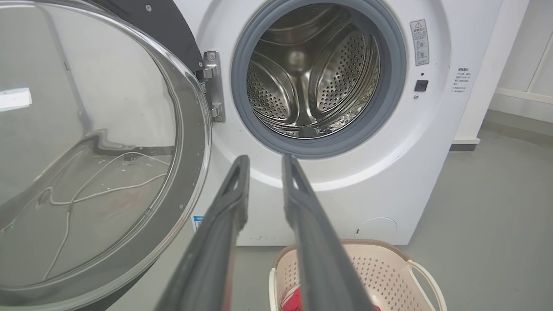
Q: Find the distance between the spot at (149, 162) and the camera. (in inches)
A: 12.7
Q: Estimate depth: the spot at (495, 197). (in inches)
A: 34.7
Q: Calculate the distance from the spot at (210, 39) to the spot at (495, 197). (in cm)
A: 114.0
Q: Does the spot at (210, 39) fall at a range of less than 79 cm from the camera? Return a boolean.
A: true
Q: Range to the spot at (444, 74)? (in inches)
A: 17.1
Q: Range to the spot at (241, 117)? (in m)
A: 0.493
